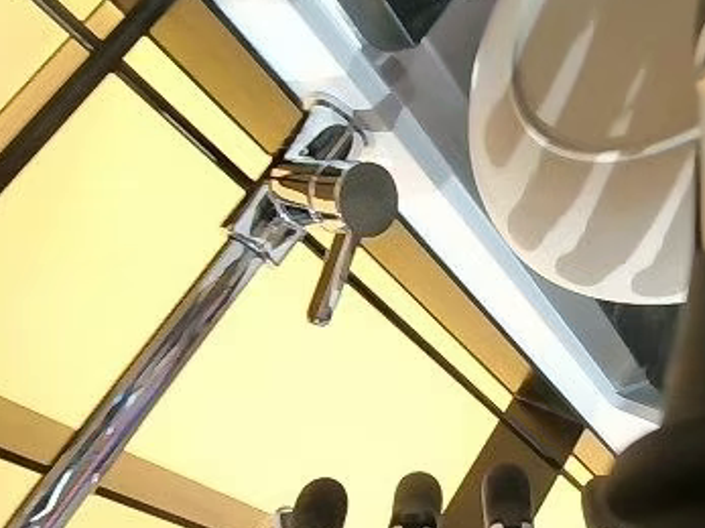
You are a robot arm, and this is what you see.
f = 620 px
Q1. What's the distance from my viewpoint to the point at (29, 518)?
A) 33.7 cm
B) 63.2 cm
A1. A)

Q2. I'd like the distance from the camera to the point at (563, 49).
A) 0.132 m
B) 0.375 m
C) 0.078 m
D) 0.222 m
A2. D)

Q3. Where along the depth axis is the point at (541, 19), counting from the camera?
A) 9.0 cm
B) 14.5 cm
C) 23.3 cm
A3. C)

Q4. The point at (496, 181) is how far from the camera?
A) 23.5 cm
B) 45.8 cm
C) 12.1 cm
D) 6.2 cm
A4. A)

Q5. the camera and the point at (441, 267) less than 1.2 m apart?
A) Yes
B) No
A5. A)

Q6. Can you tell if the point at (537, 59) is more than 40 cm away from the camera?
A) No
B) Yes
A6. A)

